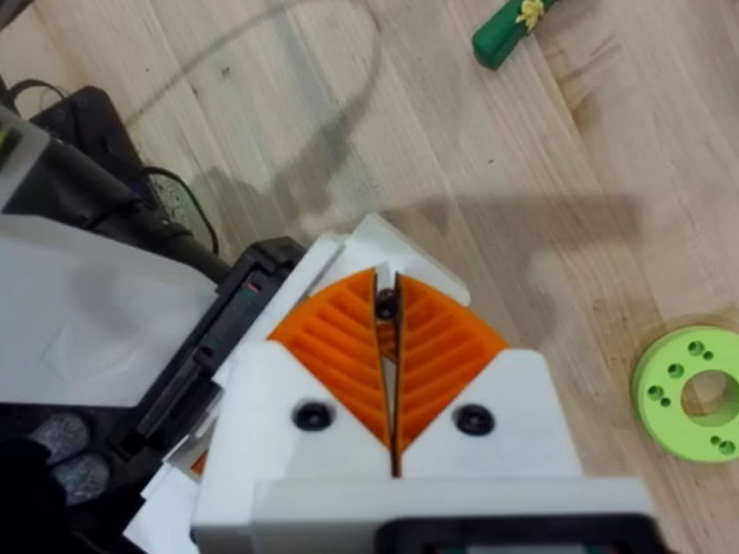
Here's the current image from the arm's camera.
The distance from the camera to the spot at pixel column 317, row 219 is 16.0in.
The picture puts the spot at pixel column 73, row 59 at a depth of 16.5in.
Measured from the camera, the spot at pixel column 393, row 342 is 5.5in away.
From where the picture was taken, the spot at pixel column 216, row 250 is about 16.7in away.
In this image, the depth of the spot at pixel column 279, row 365 is roughly 4.1in.
The vector from the spot at pixel column 73, row 59 to the spot at pixel column 393, row 342 has a length of 15.8in.
The camera sees the spot at pixel column 564, row 40 at a depth of 14.2in.
The spot at pixel column 342, row 45 lies at roughly 15.1in from the camera.
